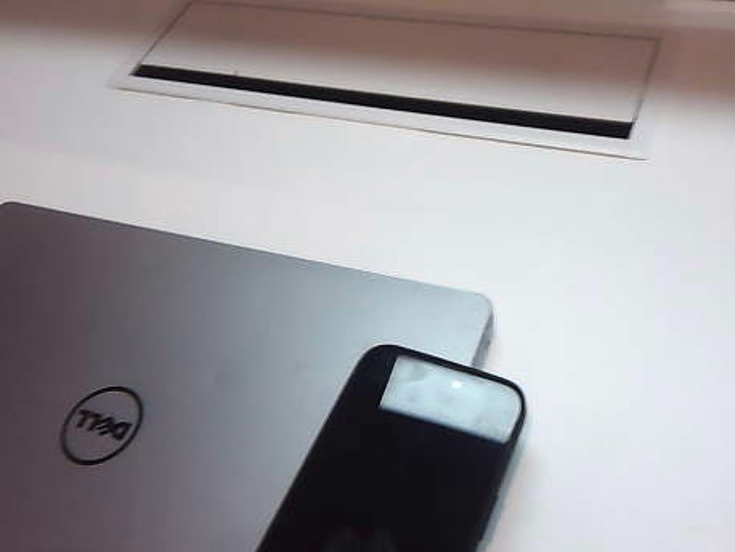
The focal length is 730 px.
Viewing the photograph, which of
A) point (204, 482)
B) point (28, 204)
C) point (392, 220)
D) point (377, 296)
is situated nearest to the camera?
point (204, 482)

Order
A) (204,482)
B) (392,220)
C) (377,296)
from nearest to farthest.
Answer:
(204,482)
(377,296)
(392,220)

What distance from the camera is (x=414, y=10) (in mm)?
546

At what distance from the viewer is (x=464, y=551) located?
0.900ft

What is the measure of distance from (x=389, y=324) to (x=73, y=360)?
165 millimetres

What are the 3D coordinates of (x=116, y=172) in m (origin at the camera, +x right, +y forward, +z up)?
(-0.167, 0.508, 0.069)

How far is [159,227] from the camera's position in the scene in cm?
46.8

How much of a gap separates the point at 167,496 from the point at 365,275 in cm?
13.9

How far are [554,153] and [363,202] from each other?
11.9cm

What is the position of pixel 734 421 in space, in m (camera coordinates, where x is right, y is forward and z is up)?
(0.163, 0.312, -0.065)

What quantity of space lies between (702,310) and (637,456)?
0.279 feet

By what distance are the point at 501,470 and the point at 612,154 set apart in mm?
219

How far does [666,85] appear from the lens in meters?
0.444

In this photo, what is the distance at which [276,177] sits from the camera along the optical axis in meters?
0.472

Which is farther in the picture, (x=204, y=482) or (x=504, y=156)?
(x=504, y=156)

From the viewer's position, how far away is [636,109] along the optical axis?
439 millimetres

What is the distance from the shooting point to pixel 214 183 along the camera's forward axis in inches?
18.93

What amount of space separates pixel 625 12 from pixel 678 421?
12.06 inches

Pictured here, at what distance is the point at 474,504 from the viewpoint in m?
0.283

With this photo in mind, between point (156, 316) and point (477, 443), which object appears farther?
point (156, 316)

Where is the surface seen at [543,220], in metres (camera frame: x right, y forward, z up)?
(0.099, 0.404, 0.031)

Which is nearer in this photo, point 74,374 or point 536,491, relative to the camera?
point 536,491

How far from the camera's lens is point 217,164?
0.492 metres
